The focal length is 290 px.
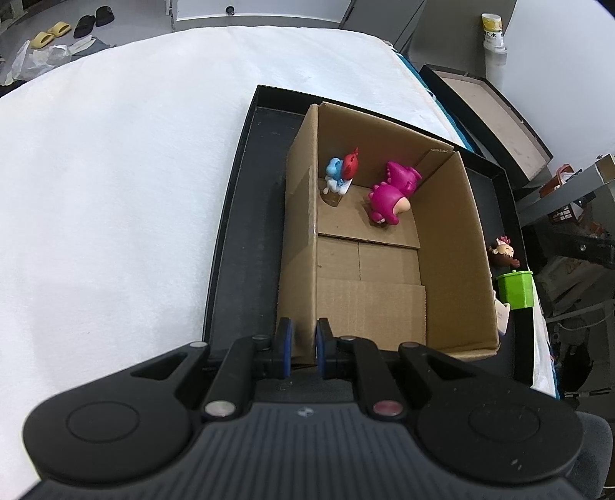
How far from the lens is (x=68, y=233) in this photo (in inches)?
8.30

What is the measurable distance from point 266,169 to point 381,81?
302 mm

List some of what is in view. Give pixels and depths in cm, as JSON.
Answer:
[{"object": "open cardboard box", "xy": [446, 239], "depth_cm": 25.5}, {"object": "shallow black tray", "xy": [246, 230], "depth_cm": 26.5}, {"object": "pink dinosaur toy", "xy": [391, 192], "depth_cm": 26.5}, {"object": "white bed cover", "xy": [115, 173], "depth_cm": 24.4}]

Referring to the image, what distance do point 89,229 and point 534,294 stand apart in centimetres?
60.5

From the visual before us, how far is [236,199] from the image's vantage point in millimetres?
273

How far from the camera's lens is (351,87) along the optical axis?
15.35 inches

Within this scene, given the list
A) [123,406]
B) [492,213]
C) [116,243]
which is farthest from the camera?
[492,213]

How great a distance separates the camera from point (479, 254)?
21.3 centimetres

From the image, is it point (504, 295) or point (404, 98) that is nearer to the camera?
point (504, 295)

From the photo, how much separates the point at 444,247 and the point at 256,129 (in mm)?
245

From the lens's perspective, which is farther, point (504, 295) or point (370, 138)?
point (504, 295)

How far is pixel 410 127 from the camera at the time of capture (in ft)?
1.121

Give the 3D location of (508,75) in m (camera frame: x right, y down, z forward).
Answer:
(0.690, -0.615, 0.634)

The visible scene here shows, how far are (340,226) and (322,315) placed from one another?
9.2 cm

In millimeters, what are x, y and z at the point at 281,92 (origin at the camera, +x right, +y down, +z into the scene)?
(-29, -203, 310)

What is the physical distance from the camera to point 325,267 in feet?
0.874

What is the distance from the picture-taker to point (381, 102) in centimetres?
39.6

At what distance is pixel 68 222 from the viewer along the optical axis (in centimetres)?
21.4
